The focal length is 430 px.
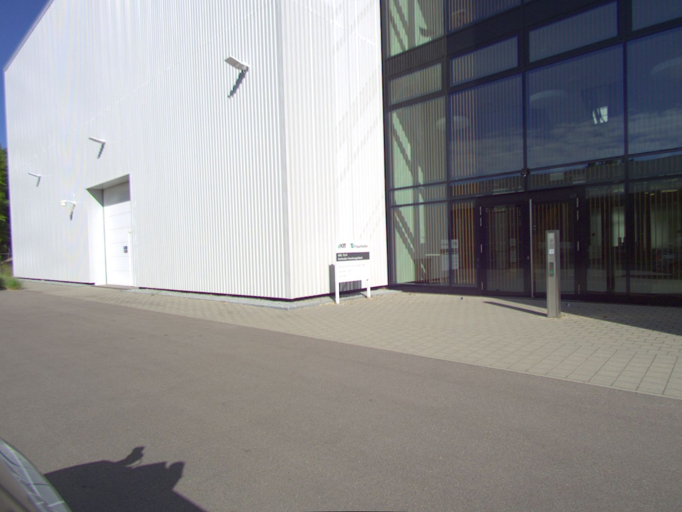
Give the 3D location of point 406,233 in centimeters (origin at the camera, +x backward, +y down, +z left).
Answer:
(-1378, -73, -216)

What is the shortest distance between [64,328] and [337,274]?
5760 mm

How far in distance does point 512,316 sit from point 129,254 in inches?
644

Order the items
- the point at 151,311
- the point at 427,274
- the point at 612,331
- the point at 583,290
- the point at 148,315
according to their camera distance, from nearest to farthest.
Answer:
the point at 612,331 → the point at 583,290 → the point at 148,315 → the point at 151,311 → the point at 427,274

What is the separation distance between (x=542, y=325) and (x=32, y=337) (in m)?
8.91

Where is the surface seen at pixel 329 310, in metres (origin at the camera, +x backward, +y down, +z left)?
(-9.24, 1.16, 0.24)

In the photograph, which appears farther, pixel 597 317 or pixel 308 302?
pixel 308 302

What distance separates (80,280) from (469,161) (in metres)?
19.1

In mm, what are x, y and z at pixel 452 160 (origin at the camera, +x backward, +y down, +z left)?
(-11291, -2496, -3012)

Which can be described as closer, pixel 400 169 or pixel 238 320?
pixel 238 320

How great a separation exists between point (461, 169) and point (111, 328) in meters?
8.89

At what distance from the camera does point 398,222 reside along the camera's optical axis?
13411 millimetres

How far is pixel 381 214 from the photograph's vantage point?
1283cm

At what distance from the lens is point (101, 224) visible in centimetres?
2048

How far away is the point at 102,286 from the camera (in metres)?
19.8

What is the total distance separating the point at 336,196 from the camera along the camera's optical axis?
1145cm

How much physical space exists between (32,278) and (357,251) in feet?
85.2

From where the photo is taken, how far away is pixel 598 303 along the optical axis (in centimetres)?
870

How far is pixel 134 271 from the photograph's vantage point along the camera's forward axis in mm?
16517

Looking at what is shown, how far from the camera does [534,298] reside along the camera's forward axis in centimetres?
1000

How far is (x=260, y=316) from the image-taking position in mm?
8813

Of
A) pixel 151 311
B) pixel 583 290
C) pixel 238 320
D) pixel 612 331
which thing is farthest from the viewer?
pixel 151 311

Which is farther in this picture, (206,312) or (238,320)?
(206,312)
